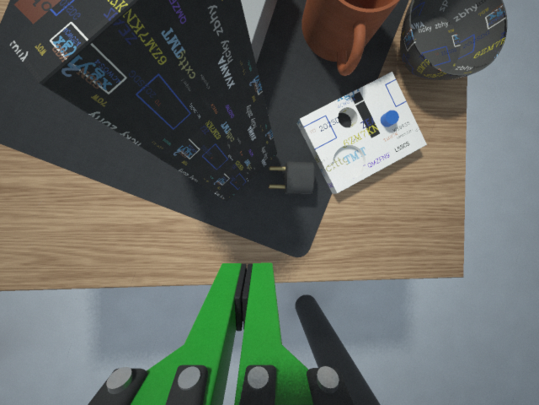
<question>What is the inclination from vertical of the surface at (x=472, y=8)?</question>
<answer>25°</answer>
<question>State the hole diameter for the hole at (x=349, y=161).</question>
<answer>3.6 centimeters</answer>
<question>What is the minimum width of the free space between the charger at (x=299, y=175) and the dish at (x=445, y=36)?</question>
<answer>14.5 centimeters</answer>
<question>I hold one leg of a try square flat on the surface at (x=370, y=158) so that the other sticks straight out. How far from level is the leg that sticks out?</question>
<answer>89°</answer>
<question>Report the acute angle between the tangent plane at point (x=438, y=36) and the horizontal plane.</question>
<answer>0°</answer>
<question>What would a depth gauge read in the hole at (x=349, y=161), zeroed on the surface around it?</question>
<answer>0.5 centimeters</answer>
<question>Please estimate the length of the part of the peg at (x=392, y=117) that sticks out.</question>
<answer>0.9 centimeters</answer>
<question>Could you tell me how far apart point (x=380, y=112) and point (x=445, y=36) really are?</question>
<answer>12.2 centimeters</answer>
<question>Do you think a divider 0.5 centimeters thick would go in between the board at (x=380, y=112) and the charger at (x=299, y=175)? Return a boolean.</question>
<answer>True</answer>
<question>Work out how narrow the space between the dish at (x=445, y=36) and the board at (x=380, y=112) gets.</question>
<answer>1.8 centimeters</answer>
